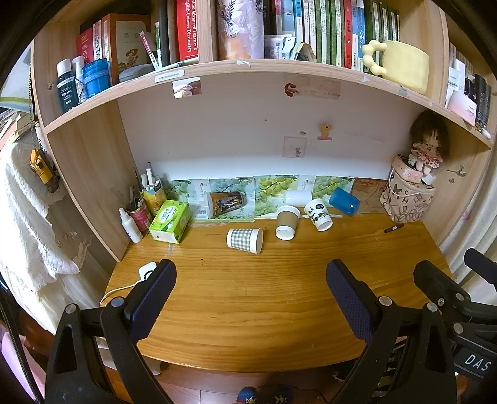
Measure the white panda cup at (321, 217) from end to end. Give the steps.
Physical span: about 10.4 cm
Edges: (310, 200), (328, 228)
Span in pixels = sqrt((328 - 310)^2 + (228 - 200)^2) = 33 px
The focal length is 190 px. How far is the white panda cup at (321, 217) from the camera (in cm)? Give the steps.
Depth = focal length * physical span / span in pixels = 190 * 10.4 / 33 = 59.9 cm
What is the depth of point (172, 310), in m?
0.391
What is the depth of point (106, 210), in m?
0.440
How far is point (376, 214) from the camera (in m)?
0.606
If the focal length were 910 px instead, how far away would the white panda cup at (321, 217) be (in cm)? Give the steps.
Depth = focal length * physical span / span in pixels = 910 * 10.4 / 33 = 286.8 cm
